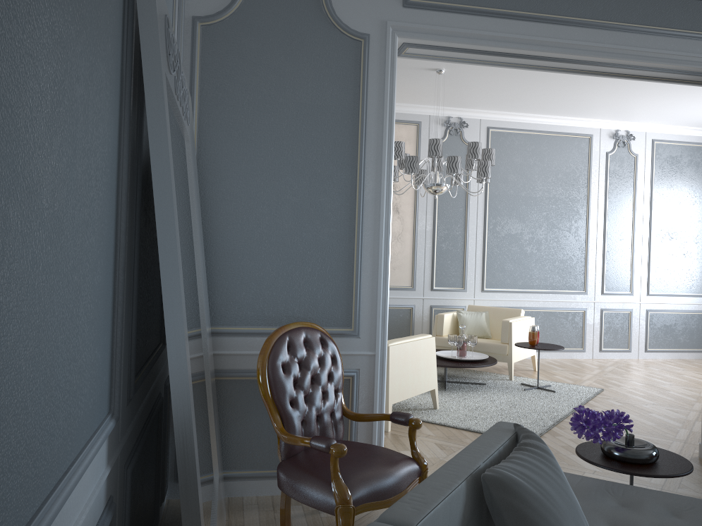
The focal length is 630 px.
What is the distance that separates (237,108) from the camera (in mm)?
2847

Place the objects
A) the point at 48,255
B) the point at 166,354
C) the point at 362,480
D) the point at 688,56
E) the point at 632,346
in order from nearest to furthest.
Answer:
the point at 48,255 < the point at 362,480 < the point at 166,354 < the point at 688,56 < the point at 632,346

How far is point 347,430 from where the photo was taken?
118 inches

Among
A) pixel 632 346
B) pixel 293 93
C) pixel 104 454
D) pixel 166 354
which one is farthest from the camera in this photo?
pixel 632 346

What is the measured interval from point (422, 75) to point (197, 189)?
3478 millimetres

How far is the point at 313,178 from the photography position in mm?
2923

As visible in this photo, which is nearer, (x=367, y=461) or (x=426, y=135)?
(x=367, y=461)

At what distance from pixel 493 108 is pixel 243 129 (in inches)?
177

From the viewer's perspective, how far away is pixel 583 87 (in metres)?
5.80

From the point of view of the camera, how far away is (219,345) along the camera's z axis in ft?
9.39

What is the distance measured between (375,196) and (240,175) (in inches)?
25.2

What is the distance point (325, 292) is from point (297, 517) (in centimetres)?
99

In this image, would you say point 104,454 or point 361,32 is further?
point 361,32

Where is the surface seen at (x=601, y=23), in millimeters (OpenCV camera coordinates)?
(1277, -1221, 3168)

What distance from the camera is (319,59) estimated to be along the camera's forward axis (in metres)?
2.91

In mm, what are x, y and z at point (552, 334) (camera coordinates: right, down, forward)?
(2295, 814, 7143)

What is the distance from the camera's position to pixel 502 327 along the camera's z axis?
19.2 ft

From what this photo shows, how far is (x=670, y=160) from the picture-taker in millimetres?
7377

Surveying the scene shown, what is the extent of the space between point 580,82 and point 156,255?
15.6 feet

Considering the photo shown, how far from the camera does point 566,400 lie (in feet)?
16.5

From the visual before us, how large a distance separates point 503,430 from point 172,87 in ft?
4.31

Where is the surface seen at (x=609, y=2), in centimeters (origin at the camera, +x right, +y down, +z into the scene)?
(133, -134, 319)
